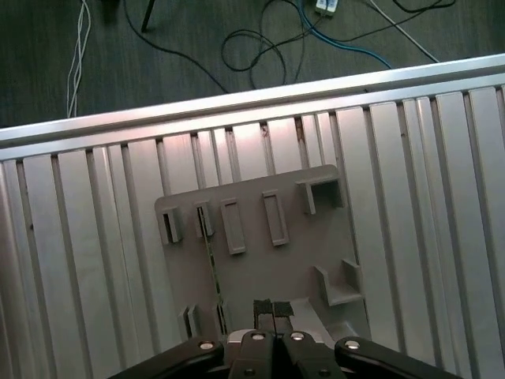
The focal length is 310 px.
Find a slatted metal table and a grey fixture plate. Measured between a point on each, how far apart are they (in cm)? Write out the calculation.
Slatted metal table: at (79, 260), depth ≈ 35.0 cm
Grey fixture plate: at (268, 272), depth ≈ 34.6 cm
Offset across the image ≈ 21.3 cm
Depth offset = 35.0 - 34.6 = 0.4 cm
Distance = sqrt(offset across the image^2 + depth offset^2) = sqrt(21.3^2 + 0.4^2) = 21.3 cm
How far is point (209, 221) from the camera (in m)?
0.325
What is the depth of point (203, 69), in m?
1.184
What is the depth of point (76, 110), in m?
1.176
